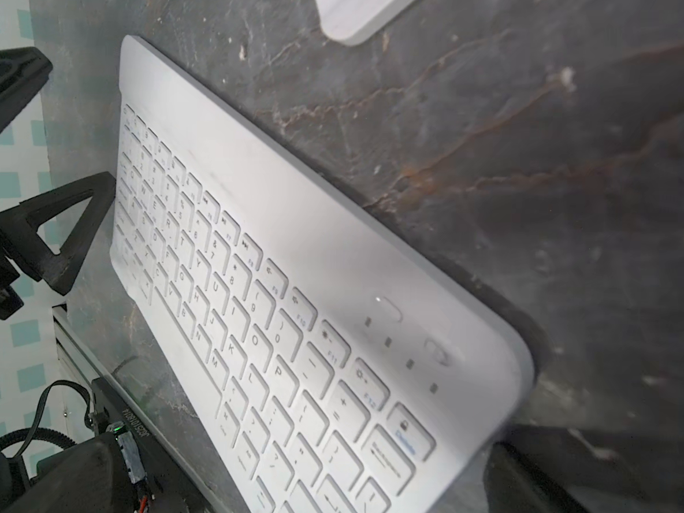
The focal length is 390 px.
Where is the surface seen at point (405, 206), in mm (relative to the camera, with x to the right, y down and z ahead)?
(17, -13, 113)

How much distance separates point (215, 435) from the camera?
18.4 centimetres

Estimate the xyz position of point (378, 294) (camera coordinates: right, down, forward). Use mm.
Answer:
(10, 10, 113)

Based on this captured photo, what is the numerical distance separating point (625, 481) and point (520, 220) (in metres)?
0.054

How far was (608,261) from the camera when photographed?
8.4 cm

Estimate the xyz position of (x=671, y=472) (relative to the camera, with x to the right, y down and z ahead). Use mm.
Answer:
(62, 38, 82)

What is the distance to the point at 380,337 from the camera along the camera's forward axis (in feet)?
0.371

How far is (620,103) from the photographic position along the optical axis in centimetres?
7.9

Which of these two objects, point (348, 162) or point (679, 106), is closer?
point (679, 106)

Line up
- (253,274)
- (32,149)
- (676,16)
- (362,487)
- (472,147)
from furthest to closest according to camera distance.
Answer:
(32,149) > (253,274) > (362,487) > (472,147) > (676,16)

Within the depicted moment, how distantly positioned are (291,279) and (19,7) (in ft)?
1.820

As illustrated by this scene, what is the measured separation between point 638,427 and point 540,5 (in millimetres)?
82

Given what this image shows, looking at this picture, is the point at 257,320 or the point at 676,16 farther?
the point at 257,320

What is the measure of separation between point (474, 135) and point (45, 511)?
0.118 meters

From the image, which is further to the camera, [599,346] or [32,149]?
[32,149]

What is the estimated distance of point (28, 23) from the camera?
436 millimetres

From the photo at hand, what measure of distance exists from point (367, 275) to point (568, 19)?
0.070 metres

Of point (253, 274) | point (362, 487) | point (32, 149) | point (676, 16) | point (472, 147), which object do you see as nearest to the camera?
point (676, 16)

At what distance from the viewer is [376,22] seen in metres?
0.108

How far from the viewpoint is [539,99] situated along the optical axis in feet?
0.287

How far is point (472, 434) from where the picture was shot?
0.099 m

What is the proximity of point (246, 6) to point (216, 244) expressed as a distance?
90 millimetres

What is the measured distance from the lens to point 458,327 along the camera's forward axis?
0.325 ft
